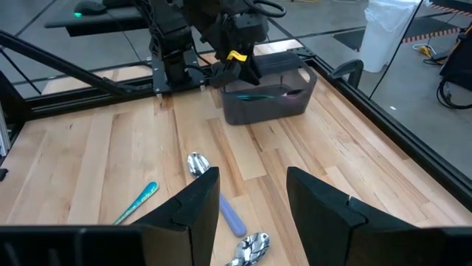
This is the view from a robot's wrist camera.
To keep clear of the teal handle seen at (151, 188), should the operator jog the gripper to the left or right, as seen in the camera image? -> right
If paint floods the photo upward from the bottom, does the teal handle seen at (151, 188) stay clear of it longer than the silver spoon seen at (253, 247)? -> yes
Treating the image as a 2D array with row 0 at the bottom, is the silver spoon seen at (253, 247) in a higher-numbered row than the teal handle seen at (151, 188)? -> no
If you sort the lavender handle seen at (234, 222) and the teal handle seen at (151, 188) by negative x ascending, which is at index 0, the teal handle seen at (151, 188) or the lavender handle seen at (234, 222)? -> the lavender handle
